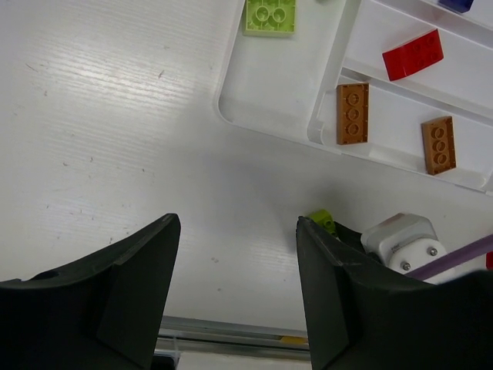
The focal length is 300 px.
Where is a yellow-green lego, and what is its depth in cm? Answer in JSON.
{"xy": [271, 18], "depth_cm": 28.1}
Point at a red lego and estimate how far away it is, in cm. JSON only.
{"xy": [413, 57], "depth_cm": 31.8}
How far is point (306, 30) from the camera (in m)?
0.308
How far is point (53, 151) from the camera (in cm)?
29.8
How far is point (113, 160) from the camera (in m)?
0.310
